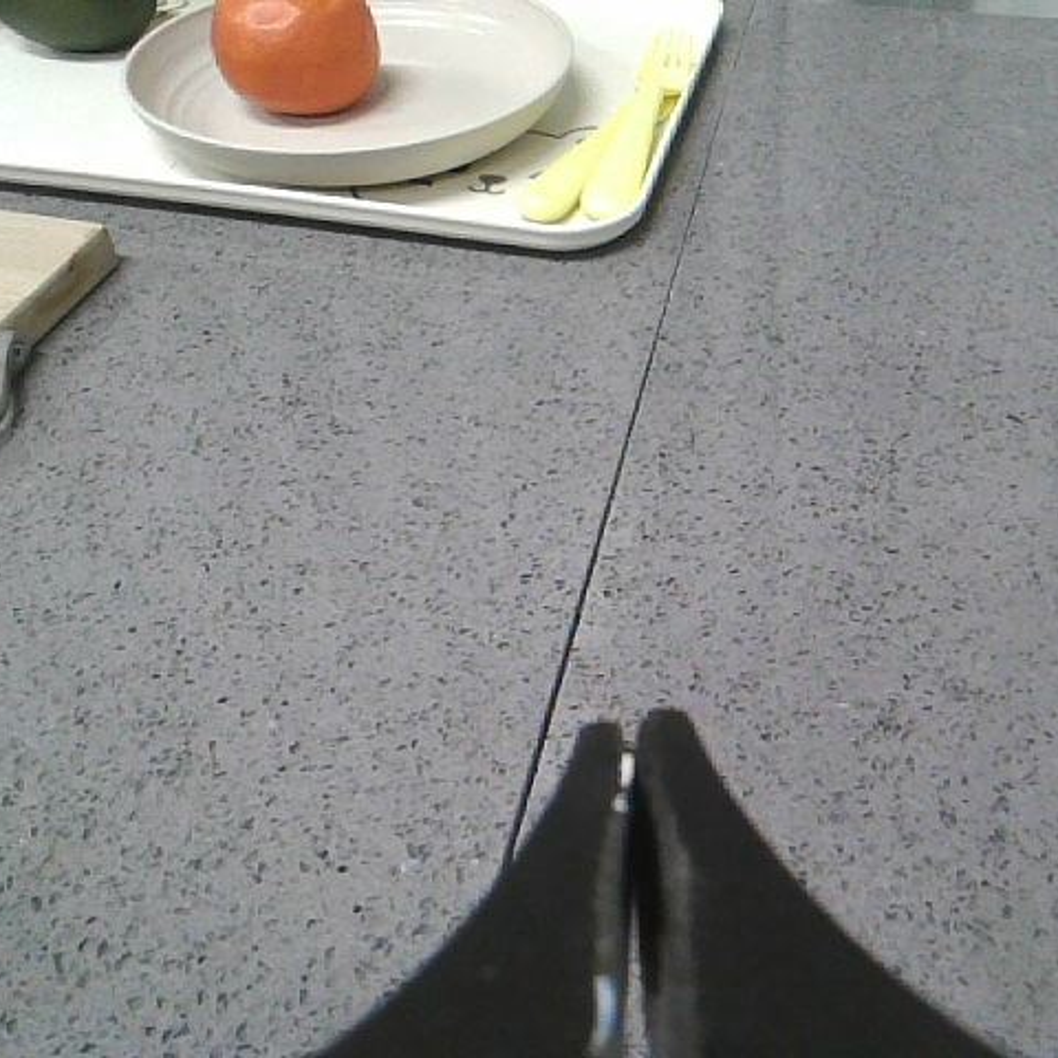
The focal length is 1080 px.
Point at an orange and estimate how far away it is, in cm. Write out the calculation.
Pixel: (298, 56)
Edges: (217, 57), (378, 57)
Apparent span = 378 - 217 = 161 px
Real span: about 6.8 cm
Depth = focal length * real span / apparent span = 1080 * 6.8 / 161 = 45.6 cm
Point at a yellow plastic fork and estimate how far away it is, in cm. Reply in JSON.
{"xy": [666, 71], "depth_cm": 52.6}
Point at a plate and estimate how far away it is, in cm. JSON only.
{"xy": [470, 67], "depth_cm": 55.4}
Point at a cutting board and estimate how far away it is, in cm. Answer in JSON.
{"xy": [5, 270], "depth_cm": 39.2}
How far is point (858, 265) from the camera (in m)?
0.43
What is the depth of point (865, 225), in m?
0.45
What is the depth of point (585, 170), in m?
0.46
